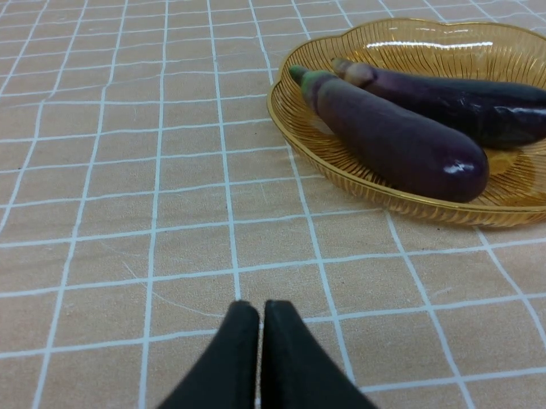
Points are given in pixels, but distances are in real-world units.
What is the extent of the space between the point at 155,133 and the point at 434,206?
8.43 inches

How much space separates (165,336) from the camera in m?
0.247

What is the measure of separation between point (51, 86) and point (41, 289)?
249 mm

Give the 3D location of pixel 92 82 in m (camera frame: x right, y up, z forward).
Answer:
(-0.161, 0.110, 0.457)

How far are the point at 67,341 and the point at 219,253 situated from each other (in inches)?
3.57

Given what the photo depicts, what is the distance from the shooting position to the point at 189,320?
0.254 meters

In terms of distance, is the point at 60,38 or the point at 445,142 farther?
the point at 60,38

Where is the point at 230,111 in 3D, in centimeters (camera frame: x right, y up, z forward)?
(-3.4, 7.5, 40.9)

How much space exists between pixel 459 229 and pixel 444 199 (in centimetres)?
2.5

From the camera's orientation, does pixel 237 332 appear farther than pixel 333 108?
No

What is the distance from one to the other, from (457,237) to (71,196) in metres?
0.239

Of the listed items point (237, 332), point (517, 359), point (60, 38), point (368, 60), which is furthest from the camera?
point (60, 38)

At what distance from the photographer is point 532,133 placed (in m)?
0.331

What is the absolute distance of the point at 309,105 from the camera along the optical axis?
14.81 inches

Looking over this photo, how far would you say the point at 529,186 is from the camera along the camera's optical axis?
1.065 ft

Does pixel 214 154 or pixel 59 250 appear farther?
pixel 214 154

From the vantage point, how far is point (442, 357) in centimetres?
23.8

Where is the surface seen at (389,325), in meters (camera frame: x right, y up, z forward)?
(0.056, -0.059, 0.250)

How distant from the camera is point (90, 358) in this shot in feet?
0.784

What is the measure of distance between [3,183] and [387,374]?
0.273m

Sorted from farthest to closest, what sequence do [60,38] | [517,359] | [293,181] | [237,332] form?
[60,38]
[293,181]
[517,359]
[237,332]

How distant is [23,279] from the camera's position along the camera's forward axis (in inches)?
10.89

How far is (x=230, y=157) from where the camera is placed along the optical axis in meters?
0.361
